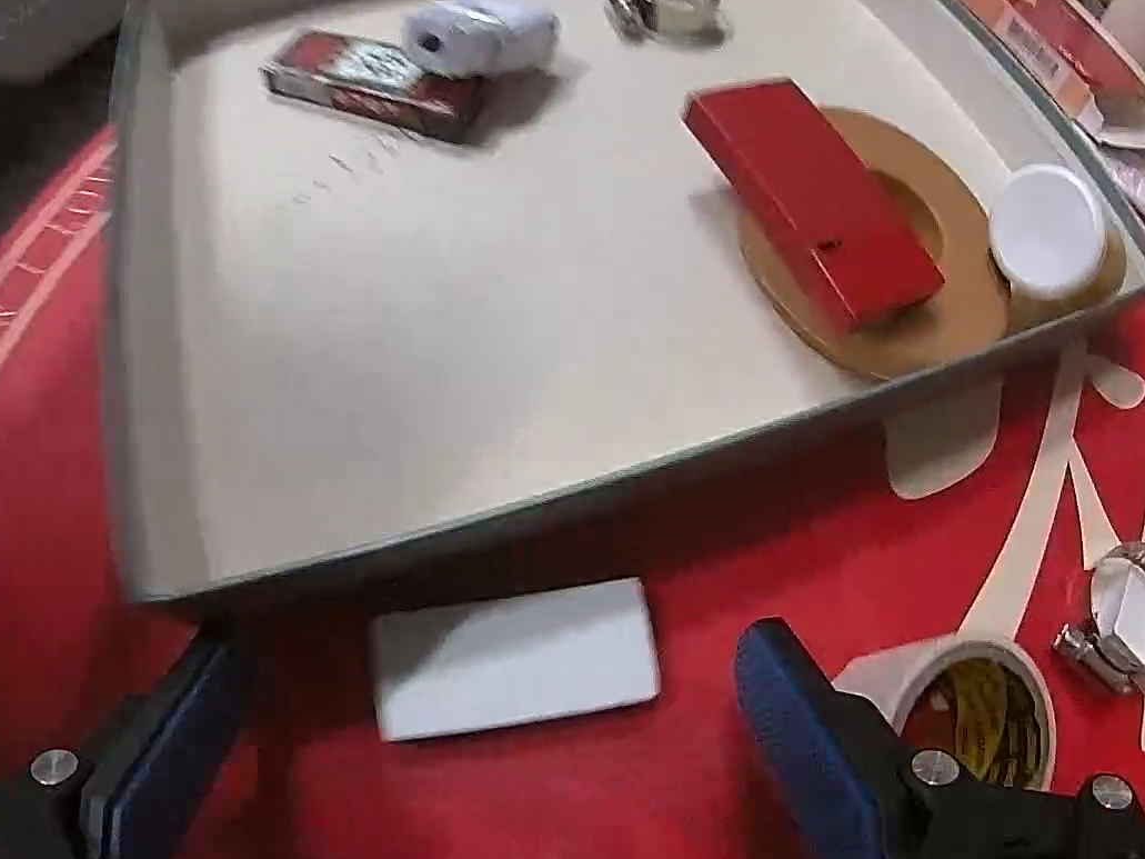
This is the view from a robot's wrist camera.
If the robot turns its camera a little to the right, does the tape roll move toward the middle of the view? yes
If you cut the picture in two and binned the half with the tape roll, which half, right or left, did you bin? right
If I put my fingers on the left side of the white-capped bottle at (1044, 230), from the camera's view, are they between the white-capped bottle at (1044, 230) and the flat white card at (516, 657)? yes
Trimming the image upward from its lower edge, which of the white plug adapter or the tape roll is the last to be trimmed off? the white plug adapter
